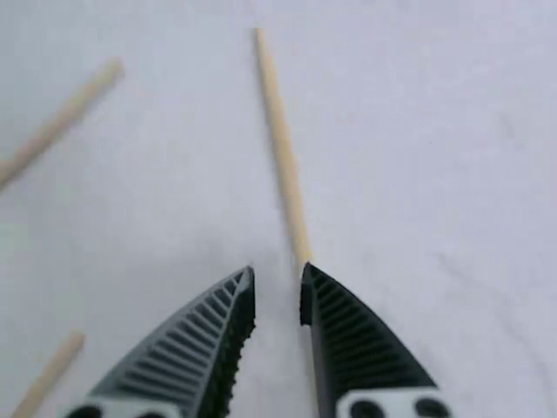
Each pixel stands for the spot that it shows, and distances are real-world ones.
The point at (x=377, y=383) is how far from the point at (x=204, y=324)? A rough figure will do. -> about 45 mm
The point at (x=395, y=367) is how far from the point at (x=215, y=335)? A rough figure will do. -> about 44 mm
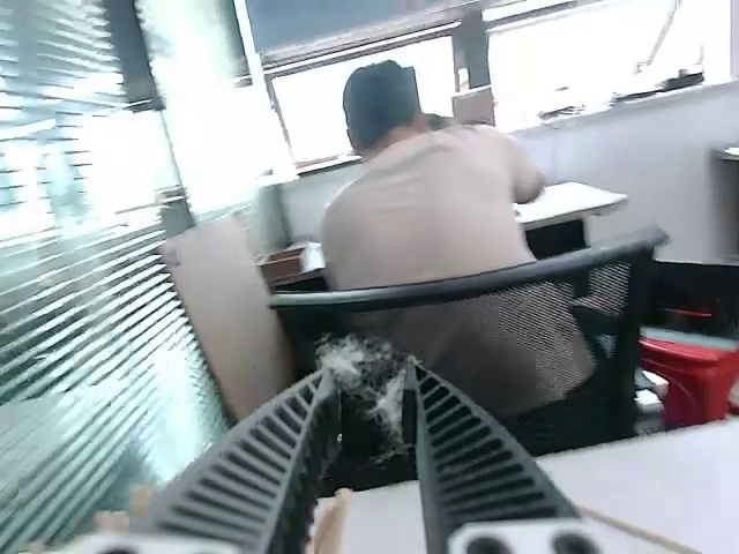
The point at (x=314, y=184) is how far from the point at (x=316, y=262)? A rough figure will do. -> about 547 mm
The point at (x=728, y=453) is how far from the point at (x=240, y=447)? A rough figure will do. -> about 482 mm
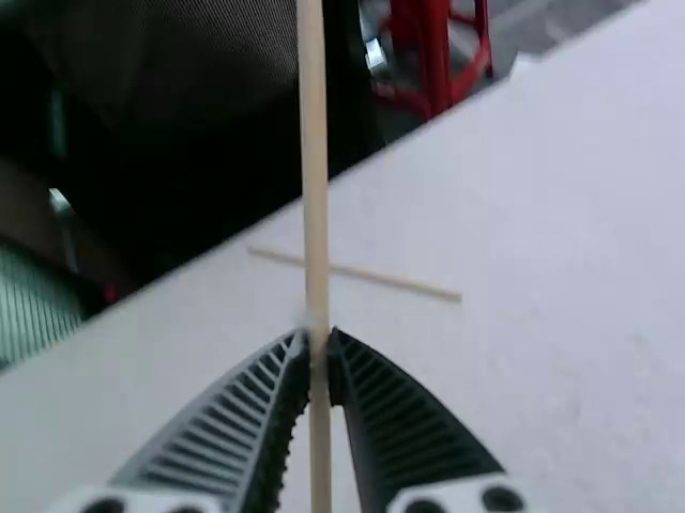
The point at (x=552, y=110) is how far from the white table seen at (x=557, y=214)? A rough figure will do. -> about 90 mm
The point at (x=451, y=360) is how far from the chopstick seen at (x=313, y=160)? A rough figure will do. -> about 238 mm
